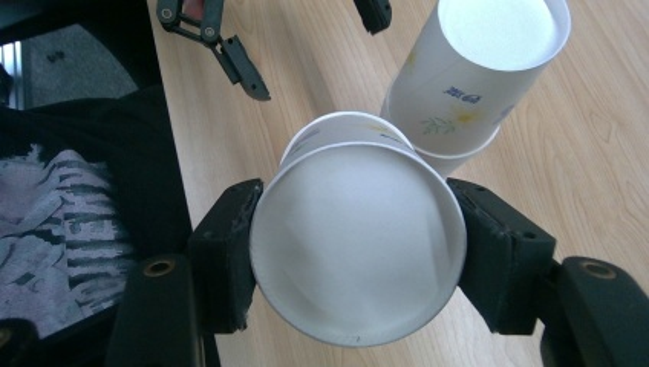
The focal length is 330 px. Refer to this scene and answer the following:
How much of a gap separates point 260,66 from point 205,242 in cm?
30.0

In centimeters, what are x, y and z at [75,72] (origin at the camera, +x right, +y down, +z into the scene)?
(-76.6, -34.1, 101.9)

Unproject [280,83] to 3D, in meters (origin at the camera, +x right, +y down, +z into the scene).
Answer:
(-0.042, -0.099, 0.329)

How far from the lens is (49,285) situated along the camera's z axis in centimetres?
29.5

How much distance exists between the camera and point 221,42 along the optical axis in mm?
186

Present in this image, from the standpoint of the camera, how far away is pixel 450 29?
136 millimetres

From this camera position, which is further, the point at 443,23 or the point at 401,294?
the point at 443,23

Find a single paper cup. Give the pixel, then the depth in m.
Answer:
(357, 248), 0.082 m

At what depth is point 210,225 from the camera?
74 mm

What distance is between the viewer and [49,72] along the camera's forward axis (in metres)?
1.02

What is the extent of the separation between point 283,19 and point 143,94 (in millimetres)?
230

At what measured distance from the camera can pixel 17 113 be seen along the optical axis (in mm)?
347

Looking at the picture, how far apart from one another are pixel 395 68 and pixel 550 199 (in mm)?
185

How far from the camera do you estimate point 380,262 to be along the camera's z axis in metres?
0.08

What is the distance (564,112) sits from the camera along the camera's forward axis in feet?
1.01

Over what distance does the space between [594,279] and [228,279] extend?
0.07 metres

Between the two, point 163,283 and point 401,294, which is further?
point 401,294

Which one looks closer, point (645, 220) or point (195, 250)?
point (195, 250)
